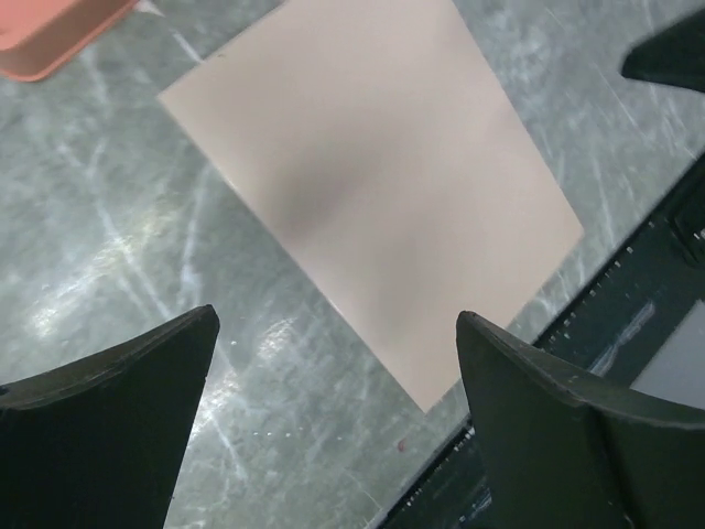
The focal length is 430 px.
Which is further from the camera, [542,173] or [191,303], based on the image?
[542,173]

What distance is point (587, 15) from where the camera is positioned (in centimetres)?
39.4

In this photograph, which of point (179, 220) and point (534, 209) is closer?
point (179, 220)

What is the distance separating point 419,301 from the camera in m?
0.370

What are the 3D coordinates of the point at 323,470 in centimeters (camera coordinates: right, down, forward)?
(-2.3, 17.0, 36.1)

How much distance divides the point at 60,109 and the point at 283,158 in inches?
5.87

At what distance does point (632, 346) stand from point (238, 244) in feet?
1.346

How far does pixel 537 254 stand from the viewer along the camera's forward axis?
1.314ft

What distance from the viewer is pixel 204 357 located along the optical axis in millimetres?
138

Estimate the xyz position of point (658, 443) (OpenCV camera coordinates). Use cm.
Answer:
(3.7, 2.1, 5.1)

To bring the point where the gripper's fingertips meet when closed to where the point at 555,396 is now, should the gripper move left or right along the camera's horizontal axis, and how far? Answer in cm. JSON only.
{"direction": "right", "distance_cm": 4.3}

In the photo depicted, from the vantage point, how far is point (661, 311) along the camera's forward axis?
0.453 metres

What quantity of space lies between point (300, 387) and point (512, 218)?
0.780 feet

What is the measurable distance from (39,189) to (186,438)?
24.4cm

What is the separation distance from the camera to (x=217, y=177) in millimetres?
313

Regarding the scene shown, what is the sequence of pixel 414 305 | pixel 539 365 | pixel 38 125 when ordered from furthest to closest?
pixel 414 305 → pixel 38 125 → pixel 539 365

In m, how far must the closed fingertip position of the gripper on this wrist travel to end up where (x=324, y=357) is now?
0.209

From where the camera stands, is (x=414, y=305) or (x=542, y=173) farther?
(x=542, y=173)

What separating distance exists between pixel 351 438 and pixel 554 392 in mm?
313

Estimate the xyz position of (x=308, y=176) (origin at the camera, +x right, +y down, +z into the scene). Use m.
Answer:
(-0.032, -0.070, 0.332)

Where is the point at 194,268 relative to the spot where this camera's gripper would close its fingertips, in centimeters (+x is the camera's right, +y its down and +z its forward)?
(-10.8, -1.7, 16.5)

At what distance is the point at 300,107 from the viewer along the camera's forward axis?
0.325m

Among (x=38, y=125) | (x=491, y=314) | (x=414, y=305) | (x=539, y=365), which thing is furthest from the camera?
(x=491, y=314)

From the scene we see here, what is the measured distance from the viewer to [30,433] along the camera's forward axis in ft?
0.211

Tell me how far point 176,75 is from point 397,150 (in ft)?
0.565

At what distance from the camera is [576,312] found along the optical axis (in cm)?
42.3

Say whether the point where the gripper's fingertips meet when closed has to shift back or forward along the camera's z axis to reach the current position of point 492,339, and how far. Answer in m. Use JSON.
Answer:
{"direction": "back", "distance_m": 0.037}
